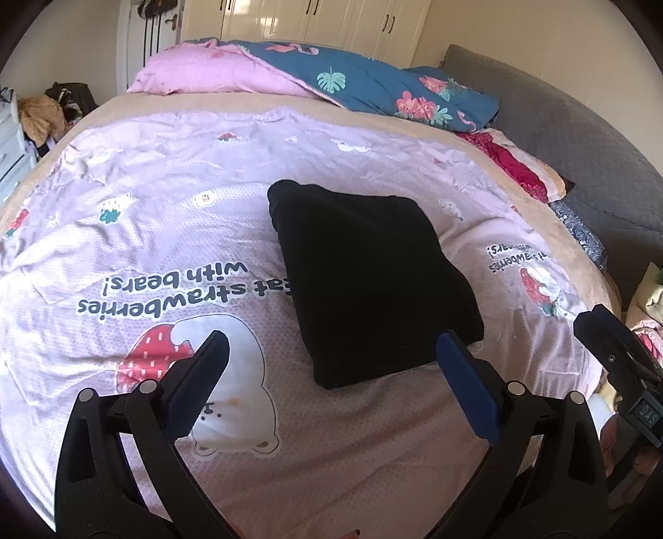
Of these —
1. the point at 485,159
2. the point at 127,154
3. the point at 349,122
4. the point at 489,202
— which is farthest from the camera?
the point at 485,159

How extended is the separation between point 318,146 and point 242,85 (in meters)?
0.650

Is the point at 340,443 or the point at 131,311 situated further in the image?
the point at 131,311

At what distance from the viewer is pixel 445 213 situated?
449 millimetres

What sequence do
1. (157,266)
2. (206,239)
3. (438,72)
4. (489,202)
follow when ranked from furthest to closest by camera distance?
(438,72) > (489,202) > (206,239) > (157,266)

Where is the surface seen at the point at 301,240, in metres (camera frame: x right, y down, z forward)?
(-0.029, -0.024, 0.256)

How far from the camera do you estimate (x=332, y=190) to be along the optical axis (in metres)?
0.416

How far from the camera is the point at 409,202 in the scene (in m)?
0.331

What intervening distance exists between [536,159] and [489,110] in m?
0.411

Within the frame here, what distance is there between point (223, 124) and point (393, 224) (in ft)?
1.558

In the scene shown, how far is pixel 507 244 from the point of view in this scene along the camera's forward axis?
1.443ft

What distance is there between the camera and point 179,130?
43.9 centimetres

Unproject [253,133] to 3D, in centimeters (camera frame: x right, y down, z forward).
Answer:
(-17.3, -29.2, 49.9)

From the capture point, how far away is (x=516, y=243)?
452mm

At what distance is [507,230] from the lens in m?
0.465

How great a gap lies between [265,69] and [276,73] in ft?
0.168

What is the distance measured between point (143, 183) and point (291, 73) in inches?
31.76

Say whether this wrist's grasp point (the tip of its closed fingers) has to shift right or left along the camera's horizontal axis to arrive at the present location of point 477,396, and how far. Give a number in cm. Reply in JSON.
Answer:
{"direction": "right", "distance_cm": 4.9}

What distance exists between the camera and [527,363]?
9.26 inches

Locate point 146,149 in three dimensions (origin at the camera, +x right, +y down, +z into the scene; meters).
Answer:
(-0.379, -0.235, 0.381)

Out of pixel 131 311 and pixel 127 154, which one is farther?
pixel 127 154

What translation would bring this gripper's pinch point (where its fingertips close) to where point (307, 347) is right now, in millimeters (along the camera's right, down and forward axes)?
(-20, 36, 77)

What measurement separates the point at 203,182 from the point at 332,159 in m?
0.258

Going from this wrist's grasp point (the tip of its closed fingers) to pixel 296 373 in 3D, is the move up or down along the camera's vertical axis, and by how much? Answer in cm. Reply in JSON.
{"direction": "down", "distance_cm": 6.3}

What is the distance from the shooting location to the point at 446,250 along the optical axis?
375 mm

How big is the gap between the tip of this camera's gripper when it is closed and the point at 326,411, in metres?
0.107

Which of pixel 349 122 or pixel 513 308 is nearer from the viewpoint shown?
pixel 513 308
